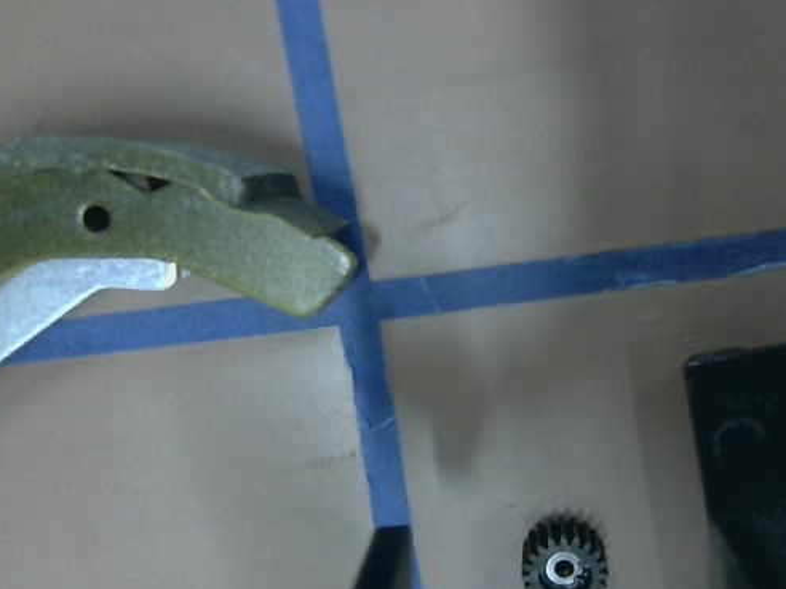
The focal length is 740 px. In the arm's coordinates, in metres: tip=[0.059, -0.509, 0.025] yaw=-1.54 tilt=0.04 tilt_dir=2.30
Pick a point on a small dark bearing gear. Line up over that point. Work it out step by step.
Small dark bearing gear: at (563, 549)
Going straight down, the gripper lands at: (553, 498)
Gap right in the picture ≈ 0.003 m
Gap up in the picture ≈ -0.011 m
Picture right, in the arm's axes = (cos(yaw), sin(yaw)) = (cos(-1.54), sin(-1.54)) = (0.031, -1.000)
Picture up, in the arm's axes = (-sin(yaw), cos(yaw)) = (1.000, 0.031)
Move = gap right × picture right + gap up × picture up = 0.003 × (0.031, -1.000) + (-0.011) × (1.000, 0.031) = (-0.011, -0.003) m
Goal = tip + move = (0.059, -0.509) + (-0.011, -0.003) = (0.048, -0.512) m
Distance to move = √((-0.011)² + (-0.003)²) = 0.011 m
Lined up before the move (within 0.02 m)? 0.011 < 0.02, so yes
